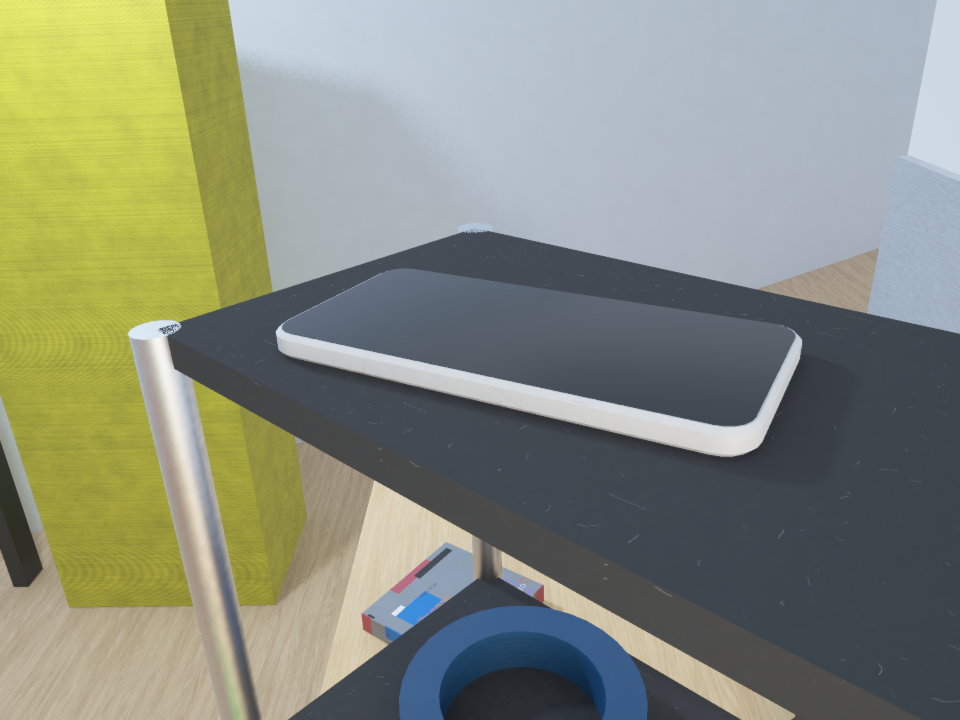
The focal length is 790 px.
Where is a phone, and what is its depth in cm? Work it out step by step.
Location: (559, 355)
Endpoints: (287, 320), (782, 395)
Size in pixels = sqrt((782 - 287)^2 + (395 - 320)^2) = 501 px
True size: about 15.3 cm
Distance from the camera = focal length * true size / size in pixels = 790 * 15.3 / 501 = 24.1 cm
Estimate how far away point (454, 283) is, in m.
0.287
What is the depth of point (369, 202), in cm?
272.4
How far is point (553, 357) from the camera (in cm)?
22.6
